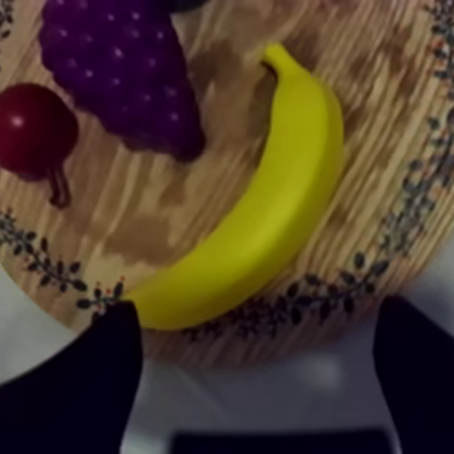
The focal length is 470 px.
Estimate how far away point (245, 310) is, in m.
0.234
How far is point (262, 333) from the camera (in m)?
0.232
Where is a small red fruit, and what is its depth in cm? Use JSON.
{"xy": [28, 126], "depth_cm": 22.1}
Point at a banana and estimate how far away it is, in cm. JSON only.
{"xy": [257, 217], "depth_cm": 20.4}
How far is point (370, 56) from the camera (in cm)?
24.0
